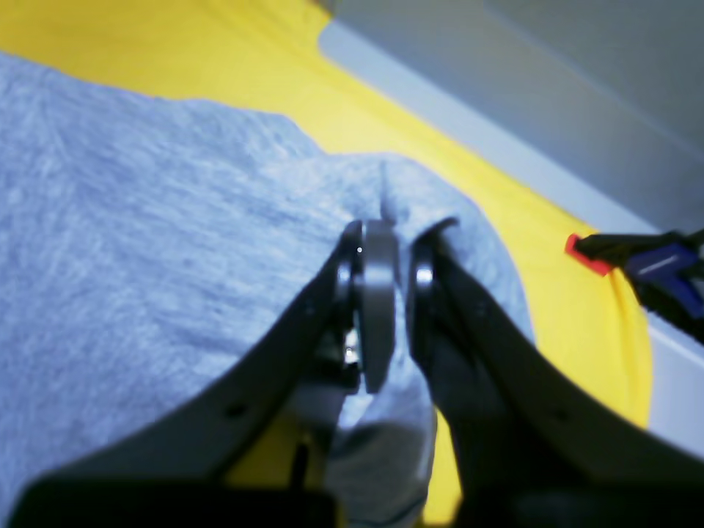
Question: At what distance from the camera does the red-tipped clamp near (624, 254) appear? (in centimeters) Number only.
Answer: 39.3

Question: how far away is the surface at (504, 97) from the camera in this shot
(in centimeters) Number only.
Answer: 44.7

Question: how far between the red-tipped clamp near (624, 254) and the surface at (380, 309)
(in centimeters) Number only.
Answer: 40.6

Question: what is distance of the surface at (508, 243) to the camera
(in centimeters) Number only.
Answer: 40.7

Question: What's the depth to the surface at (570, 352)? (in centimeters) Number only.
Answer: 37.1

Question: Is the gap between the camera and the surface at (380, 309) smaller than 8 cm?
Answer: no

